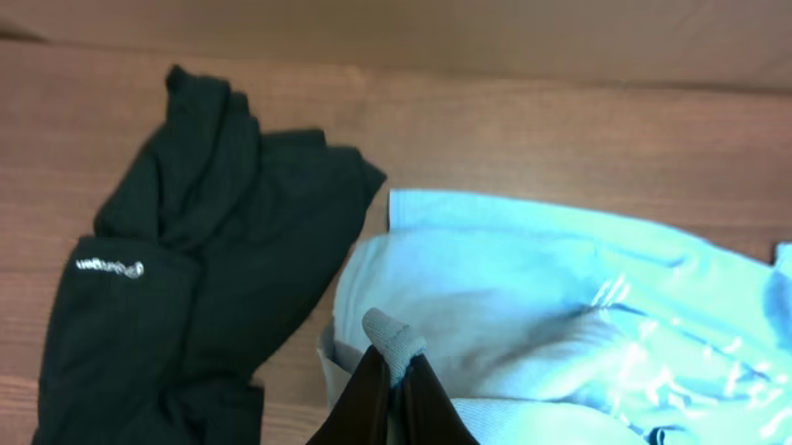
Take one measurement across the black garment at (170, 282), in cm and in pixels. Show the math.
True size ≈ 23.5 cm
Endpoints: (82, 240), (286, 337)
Size in pixels = √((286 − 82)² + (337 − 240)²) = 226 px
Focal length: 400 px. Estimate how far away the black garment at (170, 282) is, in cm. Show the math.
Distance = focal length × true size ÷ size in pixels = 400 × 23.5 ÷ 226 = 41.6 cm
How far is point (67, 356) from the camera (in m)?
0.381
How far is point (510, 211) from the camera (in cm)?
43.4
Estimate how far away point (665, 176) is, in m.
0.440
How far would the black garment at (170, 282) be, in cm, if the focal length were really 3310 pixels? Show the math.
Distance = focal length × true size ÷ size in pixels = 3310 × 23.5 ÷ 226 = 344.2 cm
